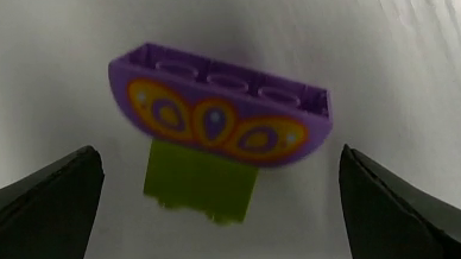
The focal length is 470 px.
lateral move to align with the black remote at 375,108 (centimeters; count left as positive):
Black remote not found.
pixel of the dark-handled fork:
Not in this picture.
pixel of the purple lego:
221,105
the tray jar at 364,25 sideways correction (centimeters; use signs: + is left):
Not in this picture.
